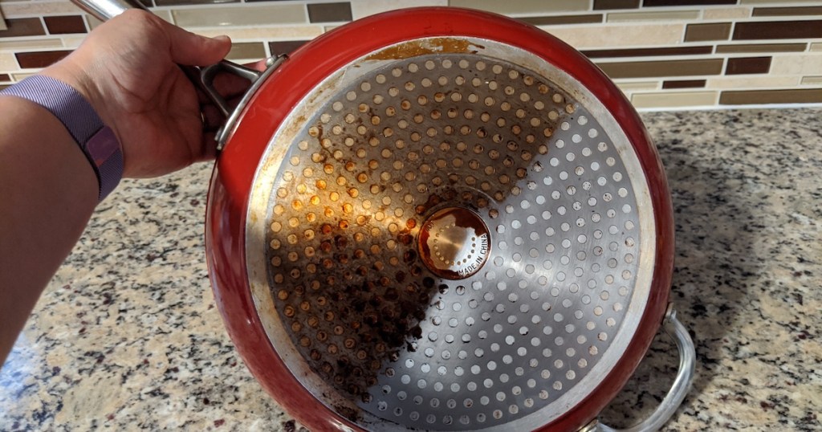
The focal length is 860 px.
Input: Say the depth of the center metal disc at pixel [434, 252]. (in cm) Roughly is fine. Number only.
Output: 49
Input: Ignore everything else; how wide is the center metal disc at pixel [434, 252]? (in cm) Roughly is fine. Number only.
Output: 23
